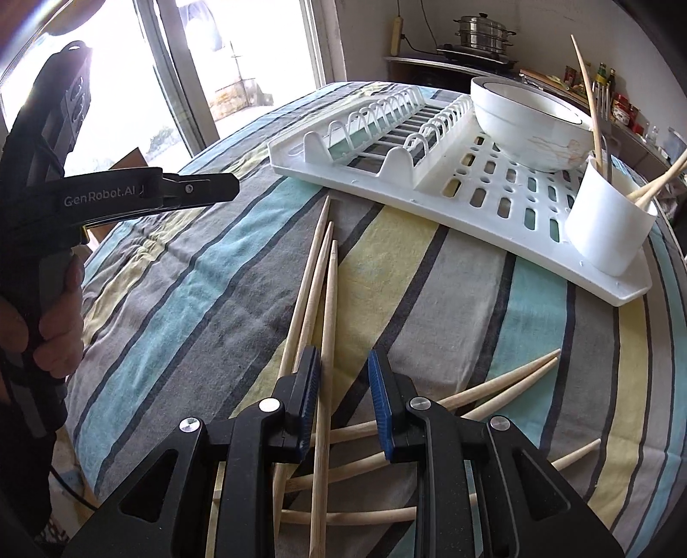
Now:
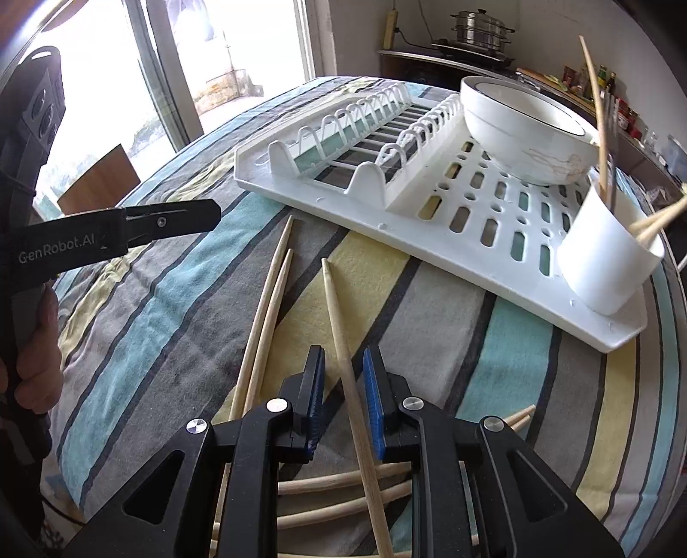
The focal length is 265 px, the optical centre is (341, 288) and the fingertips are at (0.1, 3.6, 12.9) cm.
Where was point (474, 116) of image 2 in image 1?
[484, 111]
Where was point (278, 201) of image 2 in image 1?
[316, 184]
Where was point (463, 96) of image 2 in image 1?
[473, 93]
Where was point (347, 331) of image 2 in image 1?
[389, 287]
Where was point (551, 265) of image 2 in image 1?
[560, 235]
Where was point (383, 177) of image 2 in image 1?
[411, 160]
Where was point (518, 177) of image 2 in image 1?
[526, 164]
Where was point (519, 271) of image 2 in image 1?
[533, 237]
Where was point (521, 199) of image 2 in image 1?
[529, 183]
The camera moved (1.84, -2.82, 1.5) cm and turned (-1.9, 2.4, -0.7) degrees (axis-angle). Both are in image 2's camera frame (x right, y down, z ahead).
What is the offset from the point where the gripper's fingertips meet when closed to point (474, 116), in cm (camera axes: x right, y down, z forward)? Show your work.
In image 1: (484, 111)
Lens distortion: too large to triangulate
Depth: about 17.0 cm
Right of the camera: about 11.4 cm
Down from the camera: about -14.7 cm
From the fingertips = (right, down, depth) - fingertips = (11.4, -14.7, 17.0) - (0.1, 3.6, 12.9) = (11.3, -18.3, 4.1) cm
Between the fingers? no
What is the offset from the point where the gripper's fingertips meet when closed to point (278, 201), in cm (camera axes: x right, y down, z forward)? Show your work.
In image 1: (316, 184)
Lens distortion: small
With the camera's turn undone = (316, 184) rotated by (1.9, -2.4, 0.7) degrees = (306, 173)
Parallax in x = 306 - 278 = 28 px
Pixels from centre = 306 - 341 = -35 px
Depth = (focal length * move right - pixels from centre * move ahead) / parallax = (265 * 1.84 - (-35) * 1.5) / 28 = (487.6 - (-52.5)) / 28 = 540.1 / 28 = 19.3 cm
Right of the camera: about -4.8 cm
Down from the camera: about -6.7 cm
From the fingertips = (right, down, depth) - fingertips = (-4.8, -6.7, 19.3) - (0.1, 3.6, 12.9) = (-4.9, -10.3, 6.4) cm
Between the fingers? no
